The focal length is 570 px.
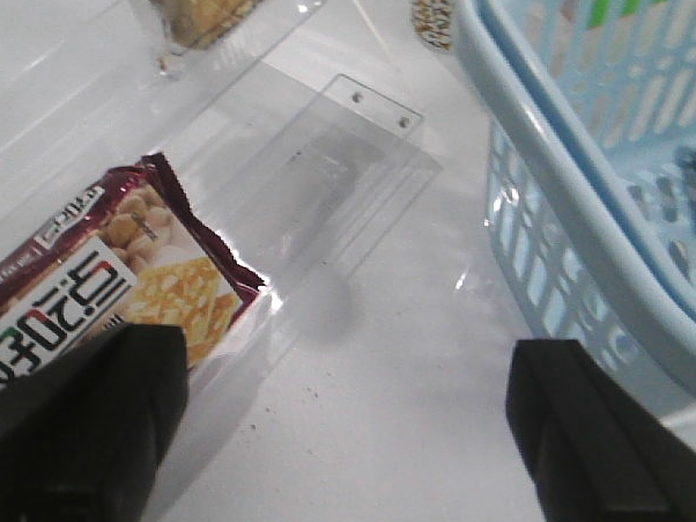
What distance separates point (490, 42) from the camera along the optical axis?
22.4cm

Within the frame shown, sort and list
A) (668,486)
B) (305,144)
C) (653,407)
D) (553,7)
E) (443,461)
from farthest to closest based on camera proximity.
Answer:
1. (305,144)
2. (443,461)
3. (553,7)
4. (653,407)
5. (668,486)

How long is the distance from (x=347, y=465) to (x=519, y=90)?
226mm

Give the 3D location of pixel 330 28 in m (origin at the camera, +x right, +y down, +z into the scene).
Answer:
(-0.016, -0.213, 0.514)

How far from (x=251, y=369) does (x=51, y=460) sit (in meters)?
0.293

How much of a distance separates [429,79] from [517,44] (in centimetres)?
26.6

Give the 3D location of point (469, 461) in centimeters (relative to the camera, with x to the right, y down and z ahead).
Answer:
(6.9, 11.3, 32.7)

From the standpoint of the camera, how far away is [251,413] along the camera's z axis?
0.348m

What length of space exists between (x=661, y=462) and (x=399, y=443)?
0.886ft

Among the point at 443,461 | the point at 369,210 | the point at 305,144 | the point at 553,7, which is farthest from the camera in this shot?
the point at 305,144

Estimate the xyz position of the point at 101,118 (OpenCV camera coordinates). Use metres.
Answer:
(-0.205, -0.118, 0.474)

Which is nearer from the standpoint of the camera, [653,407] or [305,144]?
[653,407]

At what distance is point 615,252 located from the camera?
0.583ft

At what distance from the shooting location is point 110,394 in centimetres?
8.8

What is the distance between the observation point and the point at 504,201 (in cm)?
32.2

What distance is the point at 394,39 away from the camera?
1.642 feet

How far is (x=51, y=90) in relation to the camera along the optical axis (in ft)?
1.624

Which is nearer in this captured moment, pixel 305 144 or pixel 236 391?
pixel 236 391

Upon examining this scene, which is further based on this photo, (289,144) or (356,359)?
(289,144)

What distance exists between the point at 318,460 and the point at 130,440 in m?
0.267

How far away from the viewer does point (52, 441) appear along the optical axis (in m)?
0.076

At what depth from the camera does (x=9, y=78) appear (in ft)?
1.663

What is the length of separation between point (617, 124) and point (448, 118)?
0.418 ft
